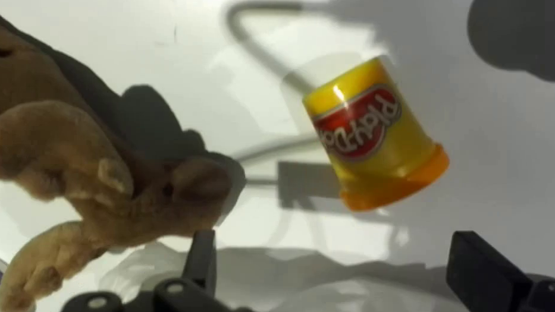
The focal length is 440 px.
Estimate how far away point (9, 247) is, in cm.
30.4
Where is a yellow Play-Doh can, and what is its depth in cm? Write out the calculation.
Pixel: (388, 160)
Edges: (338, 77), (405, 197)
Apparent size = √((405 - 338)² + (197 - 77)²) = 137 px
True size ≈ 5.8 cm
Depth = focal length · true size / apparent size = 440 · 5.8 / 137 = 18.6 cm
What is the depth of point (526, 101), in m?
0.201
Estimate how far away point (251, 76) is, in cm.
22.0
